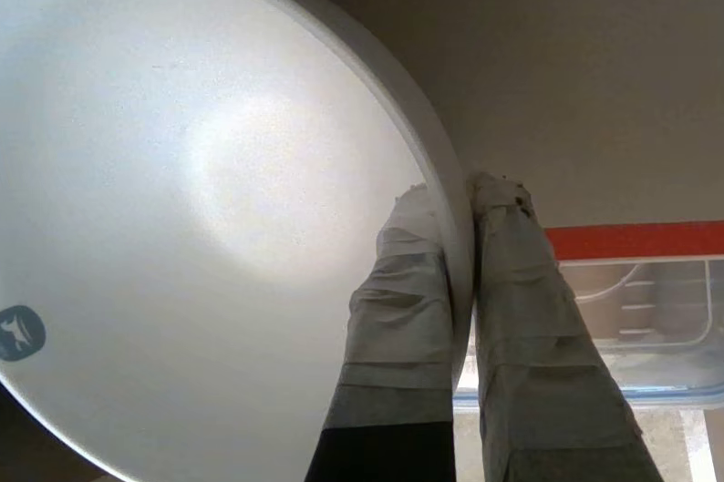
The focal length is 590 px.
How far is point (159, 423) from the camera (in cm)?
14.4
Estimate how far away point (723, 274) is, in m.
0.342
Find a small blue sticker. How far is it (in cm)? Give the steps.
Location: (15, 333)
Opposite edges: (5, 309), (25, 358)
Apparent size = sqrt((25 - 5)**2 + (358 - 309)**2) = 53 px
Actual size ~ 1.2 cm
Distance from the camera = focal length * actual size / apparent size = 590 * 1.2 / 53 = 13.4 cm
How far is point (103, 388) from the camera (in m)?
0.145
